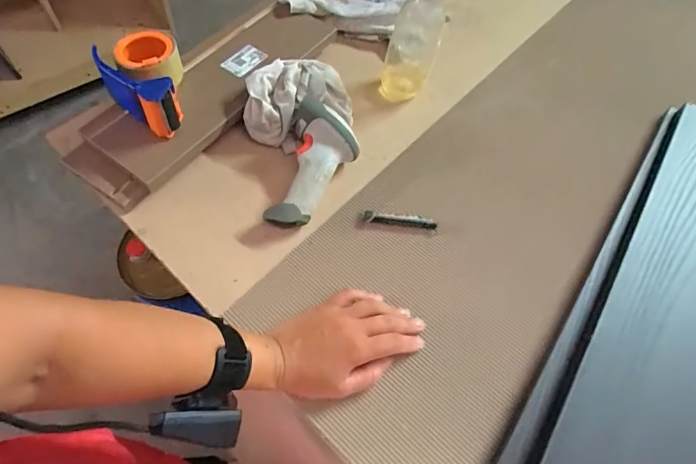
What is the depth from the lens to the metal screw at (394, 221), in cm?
51.9
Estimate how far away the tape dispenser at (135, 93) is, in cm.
55.8
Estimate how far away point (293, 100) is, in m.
0.547
